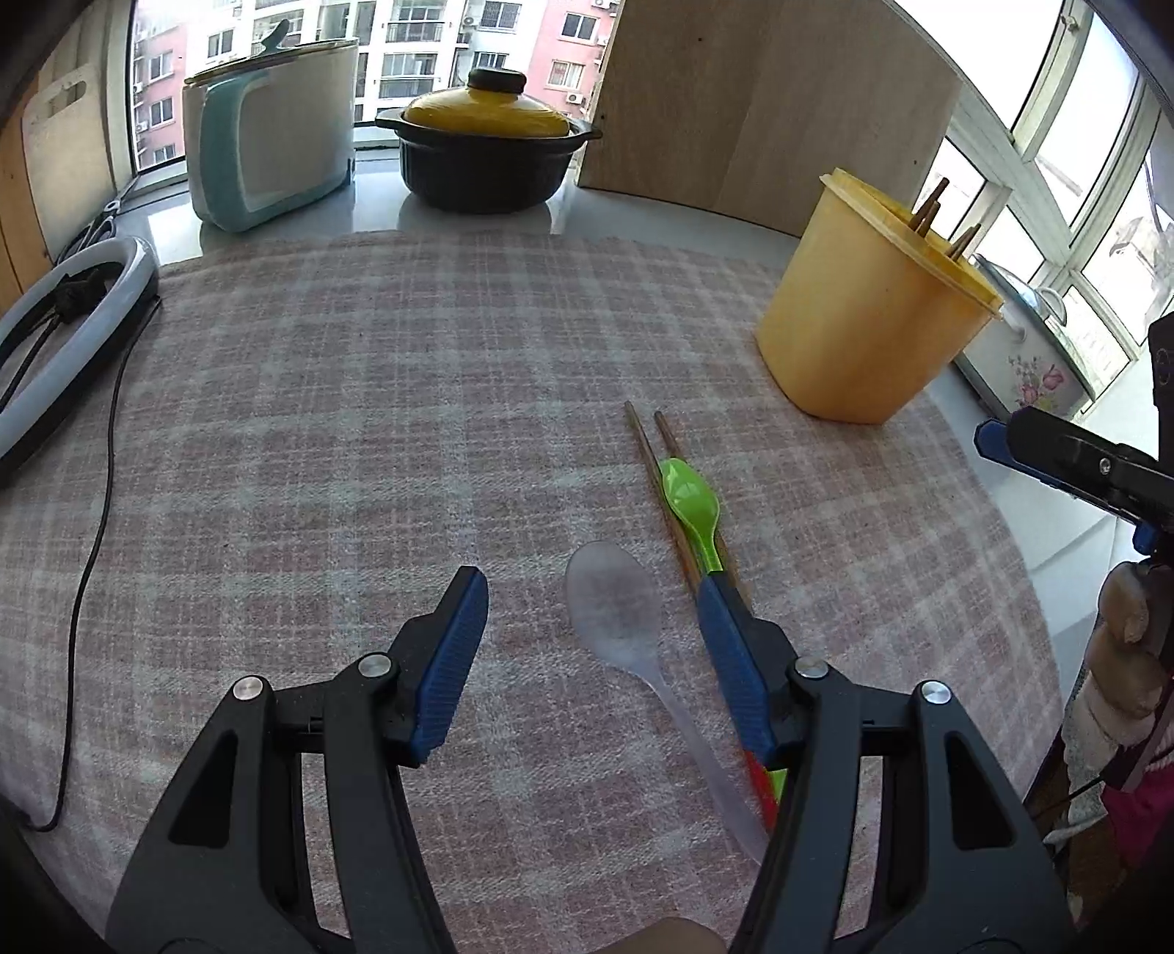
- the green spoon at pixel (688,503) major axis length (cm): 5
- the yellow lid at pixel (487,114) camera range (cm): 26
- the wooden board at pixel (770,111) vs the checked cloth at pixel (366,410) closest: checked cloth
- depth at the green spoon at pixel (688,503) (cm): 20
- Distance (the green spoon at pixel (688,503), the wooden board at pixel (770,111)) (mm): 493
